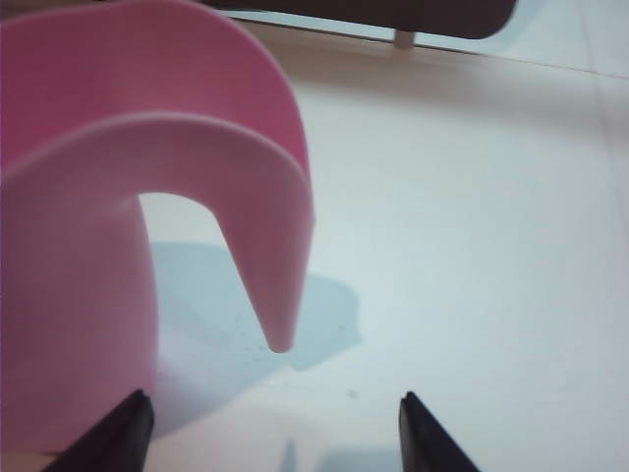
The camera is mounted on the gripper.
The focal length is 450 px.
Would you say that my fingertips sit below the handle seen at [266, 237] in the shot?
Yes.
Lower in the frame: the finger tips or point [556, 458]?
Point [556, 458].
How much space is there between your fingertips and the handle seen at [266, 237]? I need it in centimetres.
6.6 centimeters.
